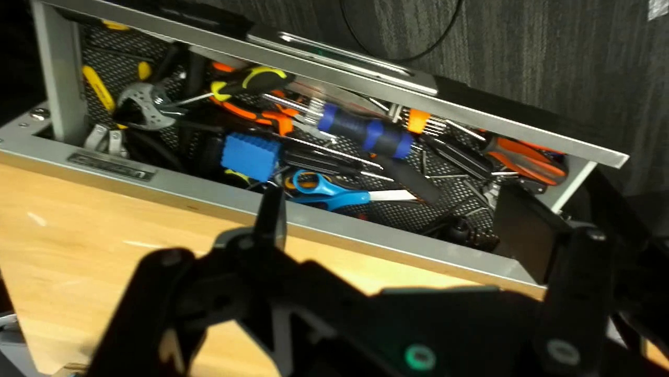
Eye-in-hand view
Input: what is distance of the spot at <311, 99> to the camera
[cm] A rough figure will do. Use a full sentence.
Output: Measured from the camera, the spot at <311, 99> is 46 cm away.
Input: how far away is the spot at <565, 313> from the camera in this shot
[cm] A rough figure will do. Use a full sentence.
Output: The z-distance from the camera to the spot at <565, 313> is 8 cm.
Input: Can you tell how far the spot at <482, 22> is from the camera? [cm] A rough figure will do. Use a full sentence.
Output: The spot at <482, 22> appears at a camera distance of 124 cm.
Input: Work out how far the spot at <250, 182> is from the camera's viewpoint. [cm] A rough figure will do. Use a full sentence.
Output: Seen from the camera, the spot at <250, 182> lies at a depth of 51 cm.
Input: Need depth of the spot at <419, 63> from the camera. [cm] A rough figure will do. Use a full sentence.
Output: The z-distance from the camera to the spot at <419, 63> is 132 cm.
